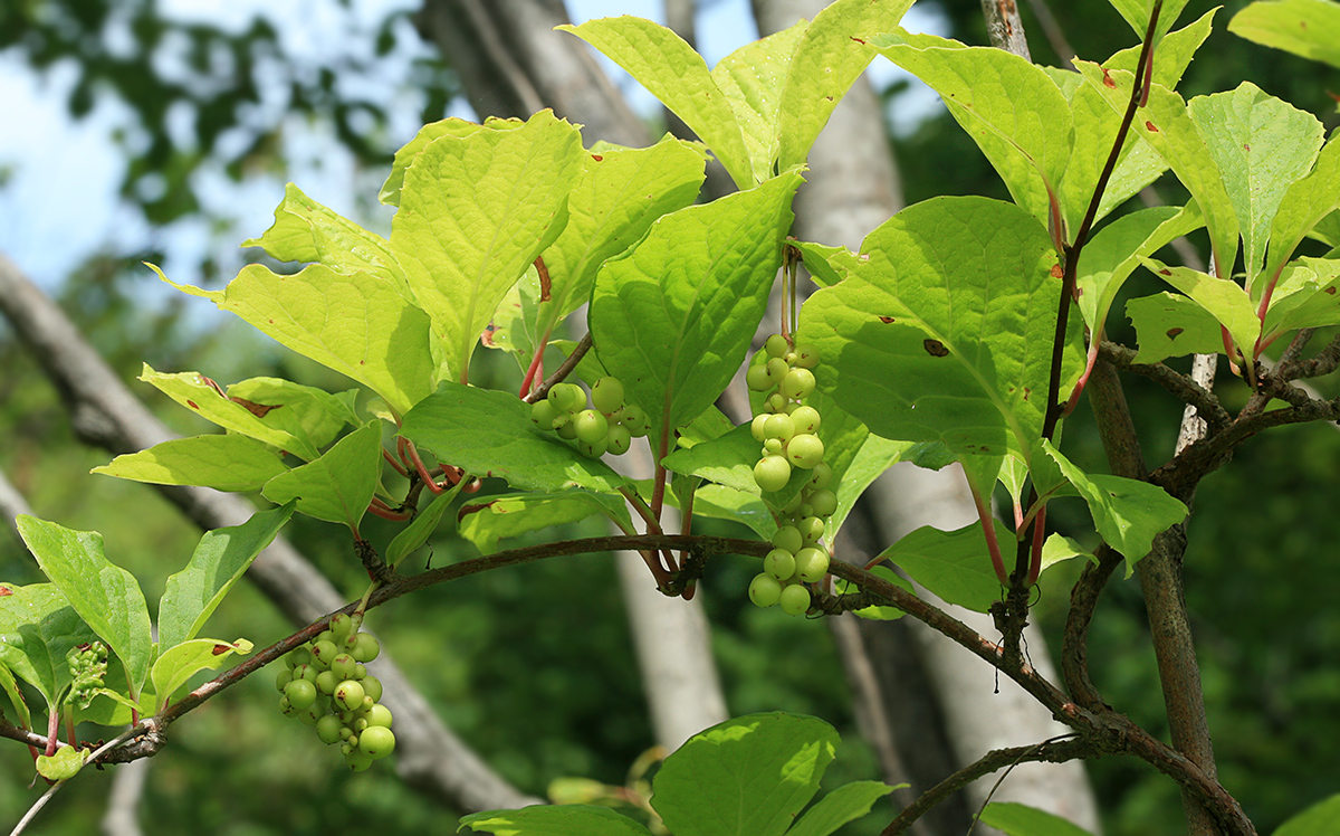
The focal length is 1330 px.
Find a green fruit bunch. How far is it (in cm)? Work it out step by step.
Pixel: (777, 468)
Edge pixels: (779, 334), (796, 614)
Size in pixels = sqrt((796 - 779)**2 + (614 - 334)**2) = 281 px
True size ~ 6.2 cm
Depth = focal length * true size / size in pixels = 1330 * 6.2 / 281 = 29.3 cm
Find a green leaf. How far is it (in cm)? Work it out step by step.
Pixel: (689, 302)
Edge pixels: (630, 401), (788, 173)
Size in pixels = sqrt((788 - 630)**2 + (401 - 173)**2) = 277 px
True size ~ 6.2 cm
Depth = focal length * true size / size in pixels = 1330 * 6.2 / 277 = 29.8 cm
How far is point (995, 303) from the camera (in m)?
0.284
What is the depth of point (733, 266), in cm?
29.4
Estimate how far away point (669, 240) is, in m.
0.290
